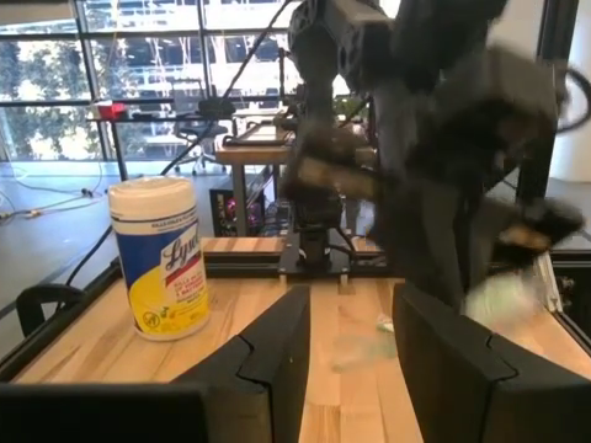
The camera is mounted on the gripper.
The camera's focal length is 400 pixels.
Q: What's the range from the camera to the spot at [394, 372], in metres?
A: 0.475 m
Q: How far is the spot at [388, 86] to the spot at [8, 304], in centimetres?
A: 278.6 cm
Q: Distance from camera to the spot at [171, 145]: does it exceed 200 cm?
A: yes
